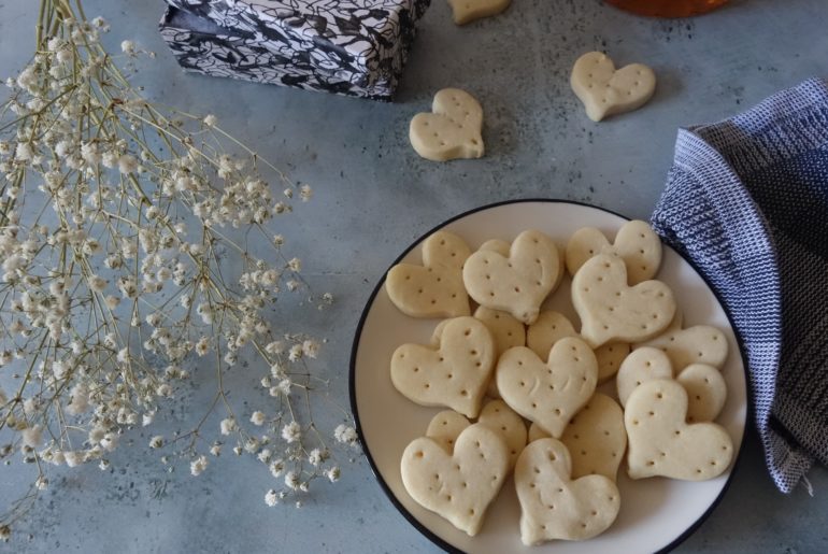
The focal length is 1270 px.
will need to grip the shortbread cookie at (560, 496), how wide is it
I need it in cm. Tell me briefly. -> It's about 5.4 centimeters across.
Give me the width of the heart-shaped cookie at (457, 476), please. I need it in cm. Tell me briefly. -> Close to 5.3 centimeters.
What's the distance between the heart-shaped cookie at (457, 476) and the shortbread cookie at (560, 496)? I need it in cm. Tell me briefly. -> Roughly 5.2 centimeters.
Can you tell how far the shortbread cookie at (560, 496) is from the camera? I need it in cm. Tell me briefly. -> Depth: 63.0 centimeters.
